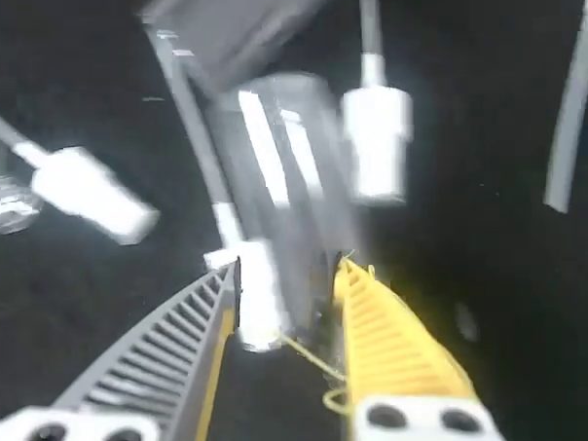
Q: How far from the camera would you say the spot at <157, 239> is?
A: Approximately 22.5 cm.
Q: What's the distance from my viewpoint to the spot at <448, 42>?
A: Around 21.1 cm.
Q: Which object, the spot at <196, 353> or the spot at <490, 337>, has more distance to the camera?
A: I'd go with the spot at <490, 337>.
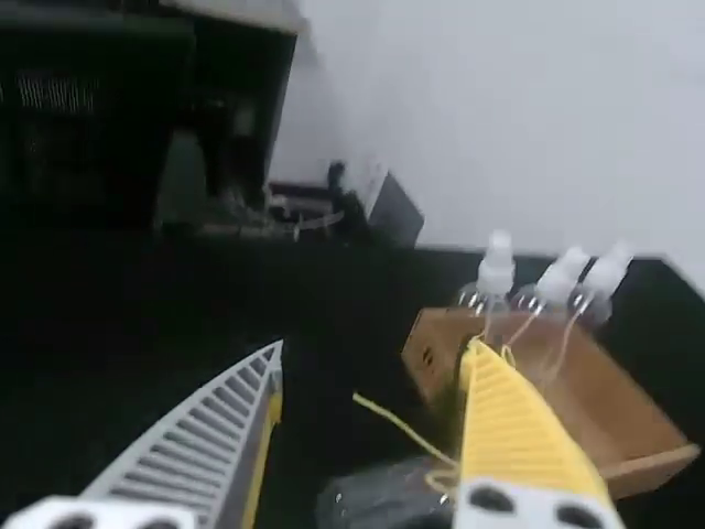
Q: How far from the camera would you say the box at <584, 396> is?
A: Approximately 43.6 cm.
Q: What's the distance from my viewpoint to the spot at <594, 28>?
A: Around 85.3 cm.
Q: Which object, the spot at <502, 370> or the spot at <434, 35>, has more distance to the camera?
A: I'd go with the spot at <434, 35>.
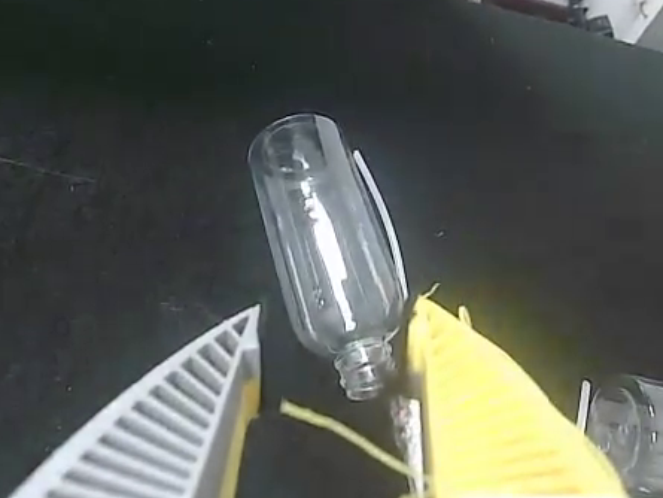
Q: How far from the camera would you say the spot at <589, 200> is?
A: Approximately 36.4 cm.
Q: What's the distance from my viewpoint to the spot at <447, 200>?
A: Around 35.1 cm.
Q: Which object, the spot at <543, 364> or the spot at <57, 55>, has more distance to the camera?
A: I'd go with the spot at <57, 55>.
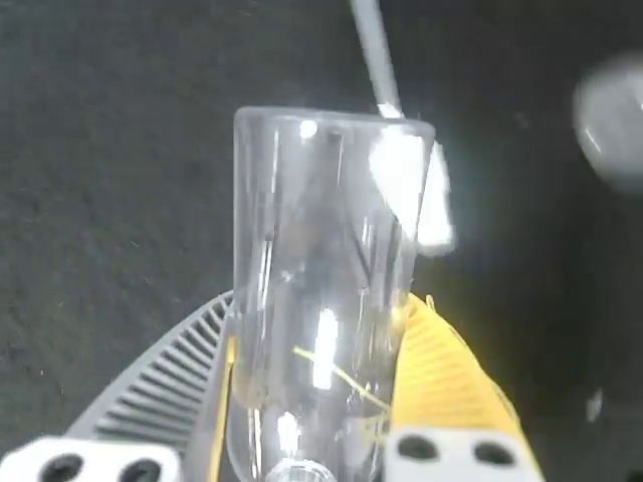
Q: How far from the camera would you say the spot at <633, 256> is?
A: Approximately 20.3 cm.
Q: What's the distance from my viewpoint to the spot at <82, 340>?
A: Around 22.2 cm.
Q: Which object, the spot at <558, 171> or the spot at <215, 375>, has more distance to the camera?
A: I'd go with the spot at <558, 171>.
